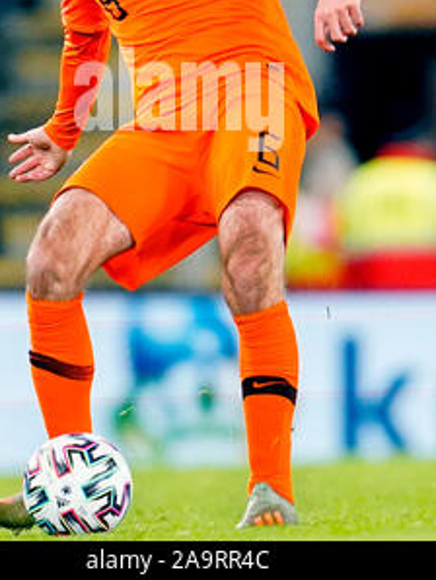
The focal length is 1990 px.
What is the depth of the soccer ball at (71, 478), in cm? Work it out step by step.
Edges: (23, 484), (132, 484)
Real size ≈ 30.2 cm
Apparent size = 132 - 23 = 109 px
Distance = focal length · real size / apparent size = 1990 · 30.2 / 109 = 551.4 cm
